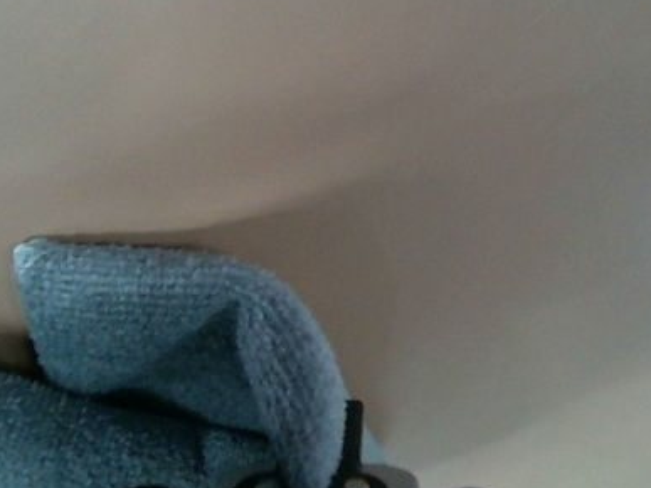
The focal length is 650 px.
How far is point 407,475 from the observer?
205 mm

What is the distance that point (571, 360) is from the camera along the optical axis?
0.667 ft

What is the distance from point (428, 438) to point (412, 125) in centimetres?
11.2

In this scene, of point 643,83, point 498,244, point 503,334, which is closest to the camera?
point 643,83

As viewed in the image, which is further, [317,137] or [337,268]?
[337,268]

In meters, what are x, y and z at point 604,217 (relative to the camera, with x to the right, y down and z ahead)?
(0.076, -0.007, 0.171)

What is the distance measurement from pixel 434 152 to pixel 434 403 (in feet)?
0.288

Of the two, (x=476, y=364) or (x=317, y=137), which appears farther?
(x=476, y=364)

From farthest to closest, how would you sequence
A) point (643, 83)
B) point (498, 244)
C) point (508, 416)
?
point (508, 416) > point (498, 244) > point (643, 83)

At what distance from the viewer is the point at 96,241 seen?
146mm

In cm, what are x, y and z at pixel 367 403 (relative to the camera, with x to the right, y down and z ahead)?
(1.3, 4.7, 19.5)

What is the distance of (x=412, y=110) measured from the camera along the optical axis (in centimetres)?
14.1

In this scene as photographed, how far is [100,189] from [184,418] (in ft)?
0.181

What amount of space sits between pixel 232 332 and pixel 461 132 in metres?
0.067

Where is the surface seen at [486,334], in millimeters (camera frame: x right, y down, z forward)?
(47, 26, 188)

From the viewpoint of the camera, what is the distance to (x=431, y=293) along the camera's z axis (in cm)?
17.5

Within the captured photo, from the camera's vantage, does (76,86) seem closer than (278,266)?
Yes

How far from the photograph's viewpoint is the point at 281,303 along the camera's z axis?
0.132 metres

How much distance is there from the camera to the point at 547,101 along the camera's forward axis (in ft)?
0.481

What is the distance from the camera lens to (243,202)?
0.483 ft

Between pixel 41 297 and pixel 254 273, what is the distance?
0.151ft

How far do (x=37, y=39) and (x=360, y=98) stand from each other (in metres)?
0.063

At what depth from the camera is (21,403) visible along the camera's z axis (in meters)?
0.146
